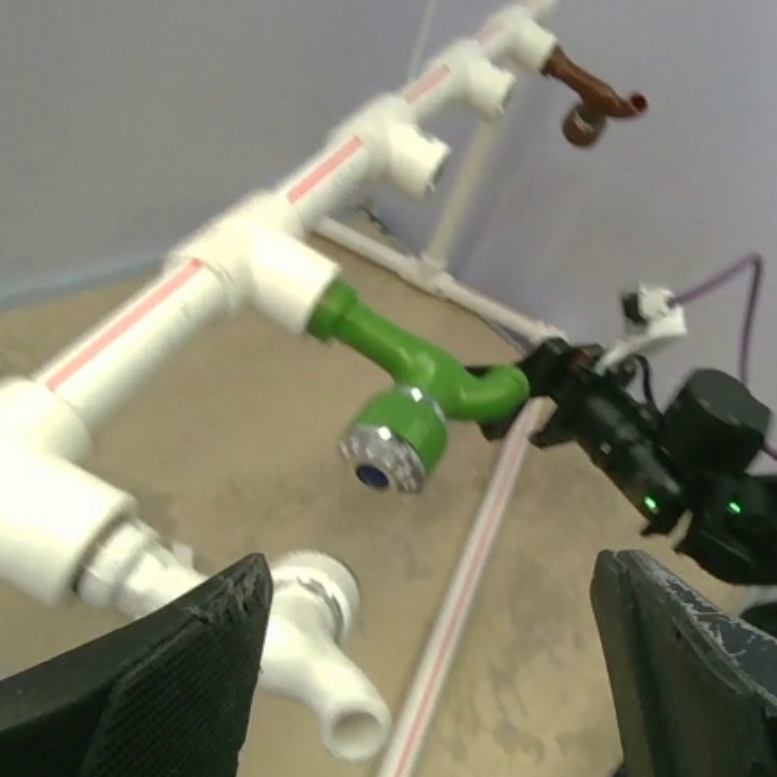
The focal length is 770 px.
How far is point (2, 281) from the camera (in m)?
0.74
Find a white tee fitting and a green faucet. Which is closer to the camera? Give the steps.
White tee fitting: pixel (312, 672), depth ≈ 22.0 cm
Green faucet: pixel (396, 437), depth ≈ 29.4 cm
Comparison: 22.0 < 29.4
Answer: white tee fitting
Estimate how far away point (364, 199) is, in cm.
112.9
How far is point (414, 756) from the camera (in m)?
0.59
